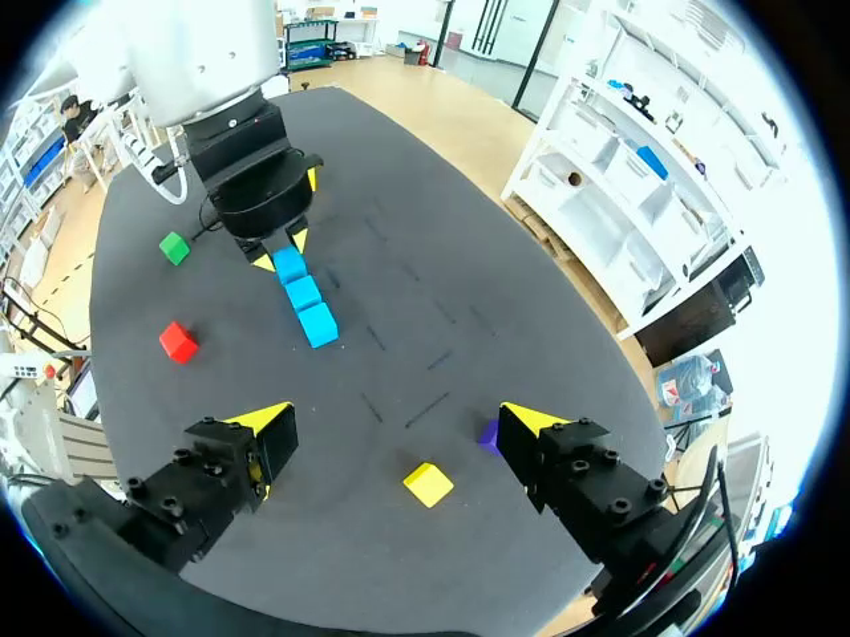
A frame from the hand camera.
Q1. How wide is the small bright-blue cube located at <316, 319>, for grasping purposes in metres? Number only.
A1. 0.031

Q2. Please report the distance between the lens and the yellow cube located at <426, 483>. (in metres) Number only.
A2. 0.205

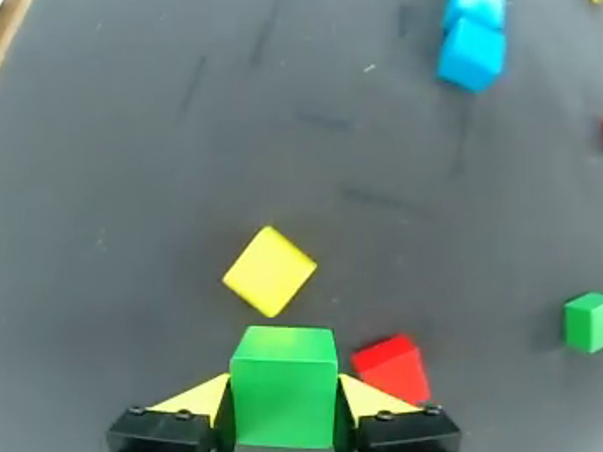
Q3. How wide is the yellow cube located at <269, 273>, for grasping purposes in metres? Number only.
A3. 0.032

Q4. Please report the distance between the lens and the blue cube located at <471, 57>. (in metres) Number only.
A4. 0.163

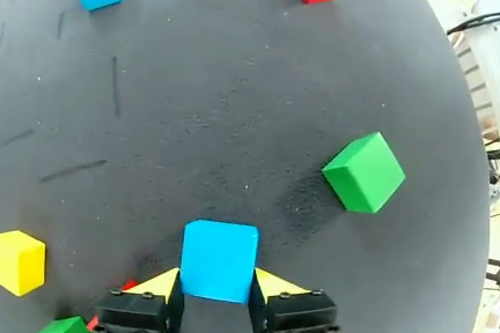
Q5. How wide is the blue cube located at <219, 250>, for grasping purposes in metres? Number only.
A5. 0.031

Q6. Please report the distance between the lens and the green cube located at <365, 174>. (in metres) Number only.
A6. 0.099

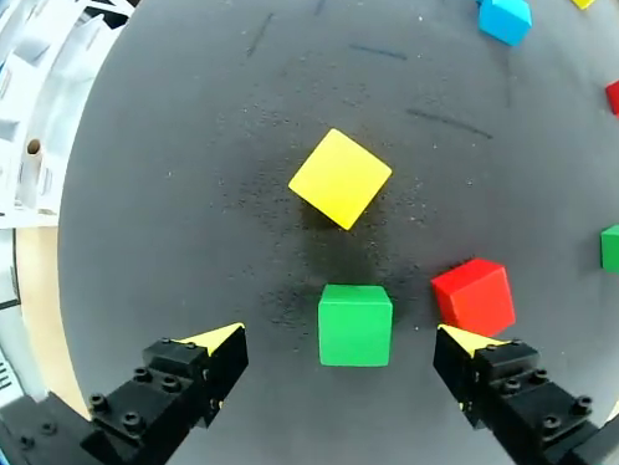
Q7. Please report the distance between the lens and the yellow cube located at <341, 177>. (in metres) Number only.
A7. 0.100

